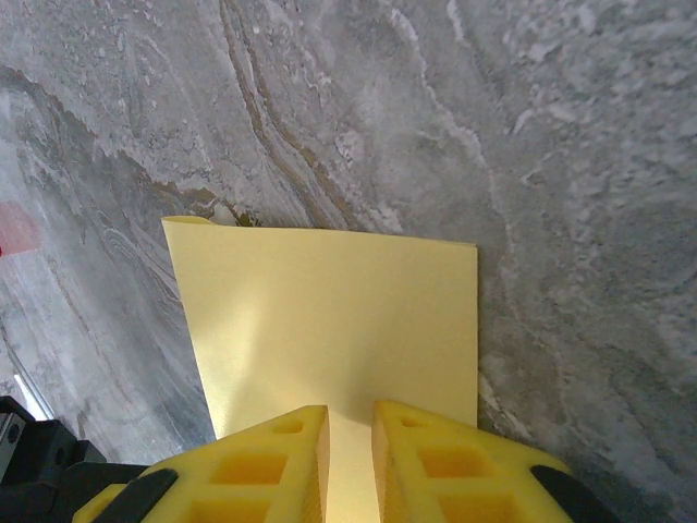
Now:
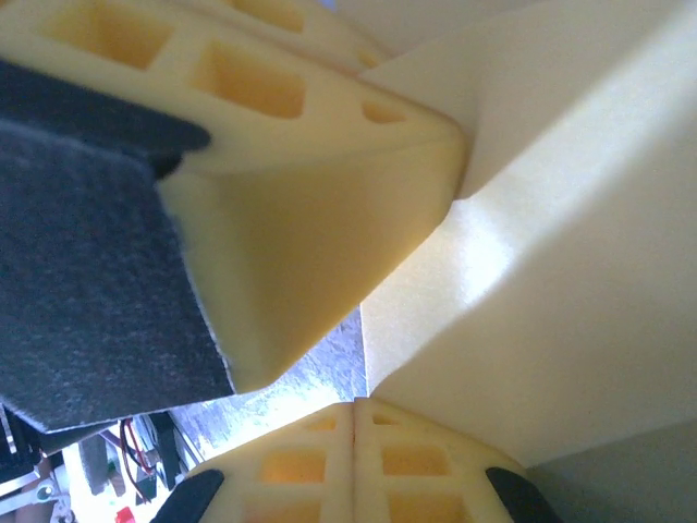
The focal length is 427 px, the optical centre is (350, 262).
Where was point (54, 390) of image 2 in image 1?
out of view
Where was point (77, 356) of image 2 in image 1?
out of view
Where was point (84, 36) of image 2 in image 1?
out of view
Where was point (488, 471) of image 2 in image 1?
on the gripper
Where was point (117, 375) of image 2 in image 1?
out of view
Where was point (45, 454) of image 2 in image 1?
out of view
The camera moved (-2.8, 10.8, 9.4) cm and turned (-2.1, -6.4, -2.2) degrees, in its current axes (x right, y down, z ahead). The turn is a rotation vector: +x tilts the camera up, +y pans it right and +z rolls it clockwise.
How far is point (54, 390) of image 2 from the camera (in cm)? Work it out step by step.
Same point in image 1: out of view, so can't triangulate
Estimated depth ≈ 5.1 cm
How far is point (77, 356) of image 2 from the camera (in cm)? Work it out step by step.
Same point in image 1: out of view, so can't triangulate
Estimated depth ≈ 4.5 cm
